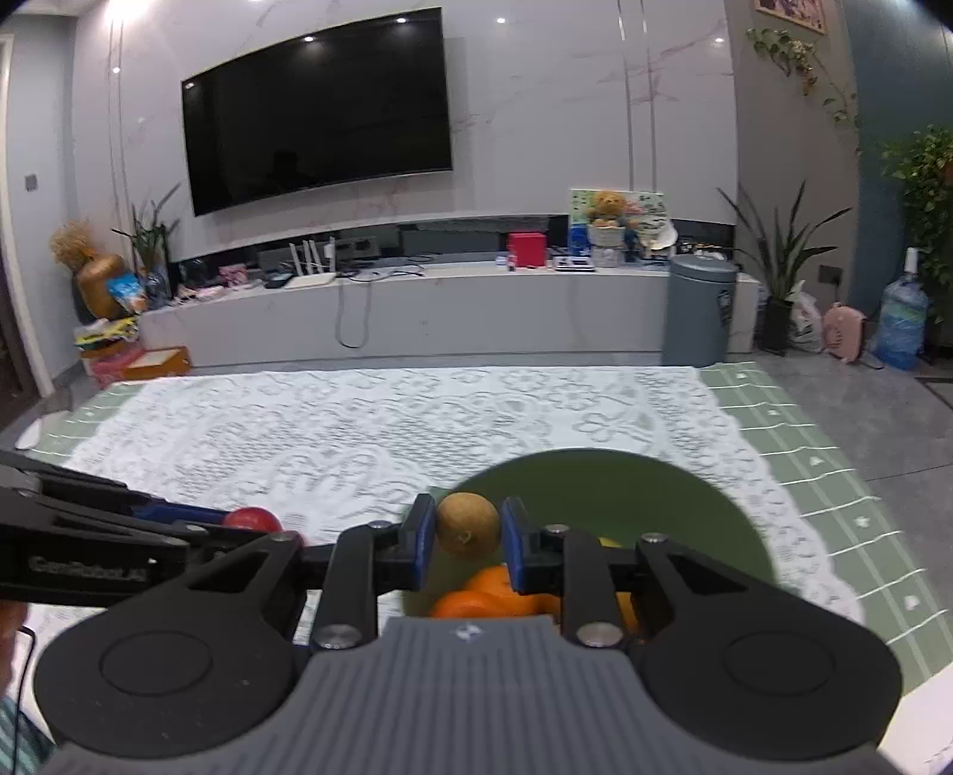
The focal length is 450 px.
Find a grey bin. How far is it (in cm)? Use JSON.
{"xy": [700, 305], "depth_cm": 128.8}
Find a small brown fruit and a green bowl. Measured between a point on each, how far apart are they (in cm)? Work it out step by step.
Small brown fruit: pixel (468, 520), depth ~ 13.8 cm
Green bowl: pixel (620, 496), depth ~ 28.3 cm
Gap in the image plane ~ 10.4 cm
Depth gap = 28.3 - 13.8 = 14.5 cm
Distance = sqrt(gap in the image plane**2 + depth gap**2) = sqrt(10.4**2 + 14.5**2) = 17.8 cm
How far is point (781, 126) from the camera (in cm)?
130.4
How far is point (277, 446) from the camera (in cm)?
46.3
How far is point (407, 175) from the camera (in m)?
1.55
